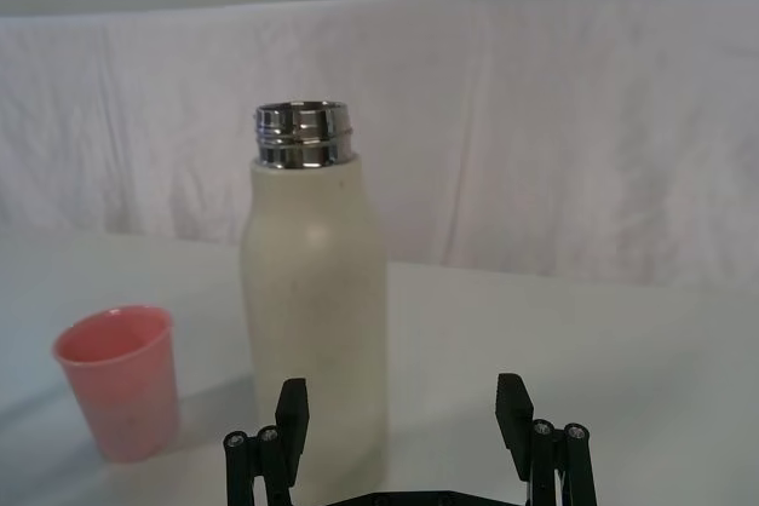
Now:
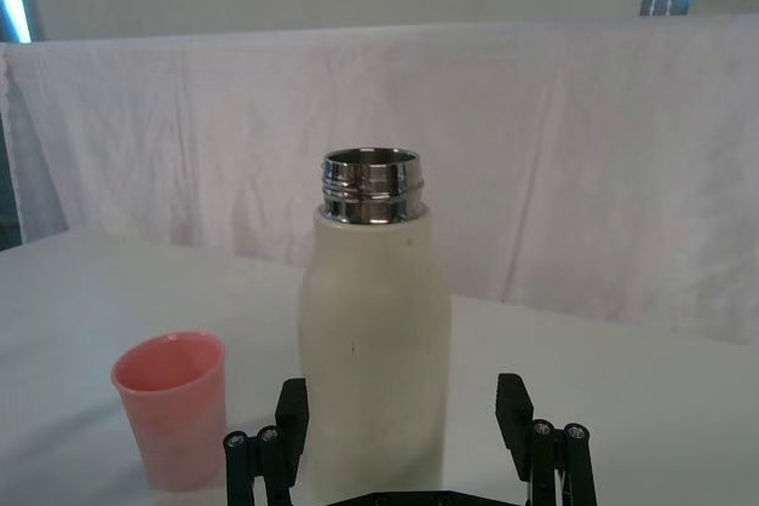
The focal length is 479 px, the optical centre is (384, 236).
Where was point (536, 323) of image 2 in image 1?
[474, 282]
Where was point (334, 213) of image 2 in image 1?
[269, 160]
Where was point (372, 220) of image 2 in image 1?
[305, 164]
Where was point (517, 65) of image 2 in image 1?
[444, 36]
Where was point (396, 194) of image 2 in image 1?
[326, 138]
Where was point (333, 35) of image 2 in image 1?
[262, 10]
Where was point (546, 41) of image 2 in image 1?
[470, 12]
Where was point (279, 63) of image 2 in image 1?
[208, 40]
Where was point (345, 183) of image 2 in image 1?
[278, 130]
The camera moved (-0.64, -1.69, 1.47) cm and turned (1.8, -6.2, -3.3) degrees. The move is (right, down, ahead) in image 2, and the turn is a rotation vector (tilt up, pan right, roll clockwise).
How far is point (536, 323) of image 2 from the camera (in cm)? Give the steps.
Same point in image 1: (474, 282)
Lens distortion: small
With the camera's turn undone = (474, 282) rotated by (-1.8, 6.2, 3.3) degrees = (526, 305)
Parallax in y = 305 - 323 = -18 px
Pixels from centre = 305 - 236 = 69 px
Depth = (focal length × move down - pixels from centre × move ahead) / parallax = (479 × (-1.69) - 69 × 1.47) / (-18) = (-809.51 - 101.43) / (-18) = -910.94 / (-18) = 50.6 cm
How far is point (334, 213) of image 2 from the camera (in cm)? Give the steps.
Same point in image 1: (269, 160)
Lens distortion: small
With the camera's turn undone = (269, 160) rotated by (-1.8, 6.2, 3.3) degrees = (327, 172)
Parallax in y = 172 - 213 = -41 px
Pixels from centre = 172 - 236 = -64 px
Depth = (focal length × move down - pixels from centre × move ahead) / parallax = (479 × (-1.69) - (-64) × 1.47) / (-41) = (-809.51 - (-94.08)) / (-41) = -715.43 / (-41) = 17.4 cm
